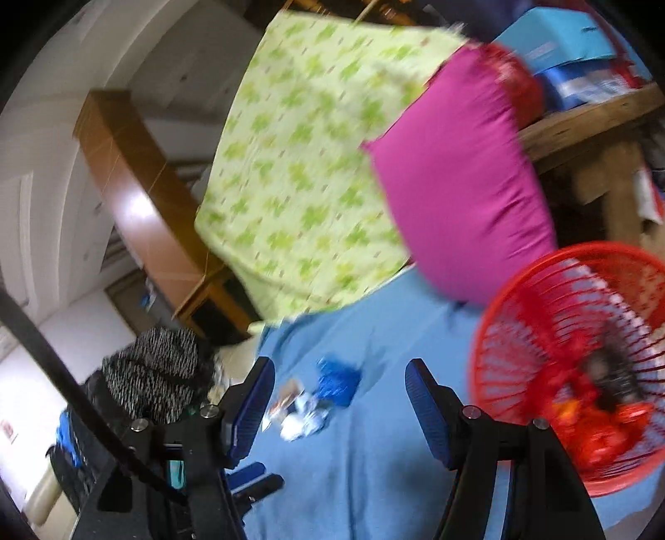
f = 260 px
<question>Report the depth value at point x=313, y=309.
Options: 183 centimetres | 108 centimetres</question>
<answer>108 centimetres</answer>
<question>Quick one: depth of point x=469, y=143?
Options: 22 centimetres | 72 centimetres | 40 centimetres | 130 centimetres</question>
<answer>22 centimetres</answer>
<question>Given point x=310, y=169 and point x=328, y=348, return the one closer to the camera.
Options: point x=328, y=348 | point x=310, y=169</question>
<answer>point x=328, y=348</answer>
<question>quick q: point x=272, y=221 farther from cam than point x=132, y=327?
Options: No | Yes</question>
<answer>No</answer>
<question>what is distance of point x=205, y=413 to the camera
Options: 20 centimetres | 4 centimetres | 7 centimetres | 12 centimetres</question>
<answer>7 centimetres</answer>
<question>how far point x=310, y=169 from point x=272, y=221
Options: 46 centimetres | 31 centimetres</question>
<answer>31 centimetres</answer>
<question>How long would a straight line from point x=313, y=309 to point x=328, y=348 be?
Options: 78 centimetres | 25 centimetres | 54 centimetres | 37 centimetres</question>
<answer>37 centimetres</answer>
